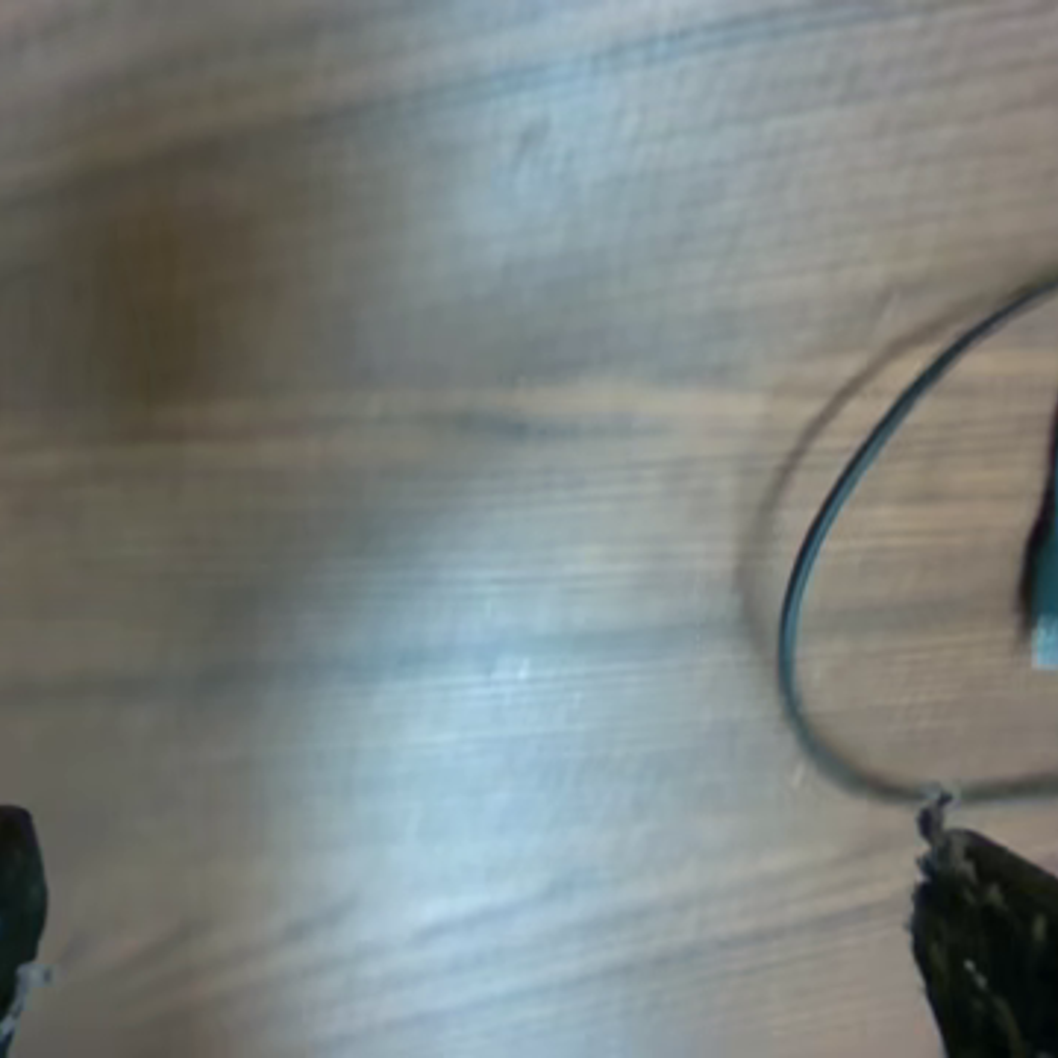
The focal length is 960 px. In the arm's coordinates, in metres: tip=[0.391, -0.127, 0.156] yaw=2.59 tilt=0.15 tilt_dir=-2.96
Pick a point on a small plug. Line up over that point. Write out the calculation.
Small plug: pixel (1056, 553)
Going straight down, the gripper lands at: (420, 441)
Gap right in the image ≈ 0.181 m
Gap up in the image ≈ -0.034 m
Image right, in the arm's axes = (cos(yaw), sin(yaw)) = (cos(2.59), sin(2.59)) = (-0.852, 0.524)
Image up, in the arm's axes = (-sin(yaw), cos(yaw)) = (-0.524, -0.852)
Move = gap right · image right + gap up · image up = 0.181 · (-0.852, 0.524) + (-0.034) · (-0.524, -0.852) = (-0.136, 0.124) m
Target = tip + move = (0.391, -0.127) + (-0.136, 0.124) = (0.255, -0.003) m
Length of the move = √((-0.136)² + 0.124²) = 0.184 m
Already lined up (within 0.02 m)? 0.184 ≥ 0.02, so no
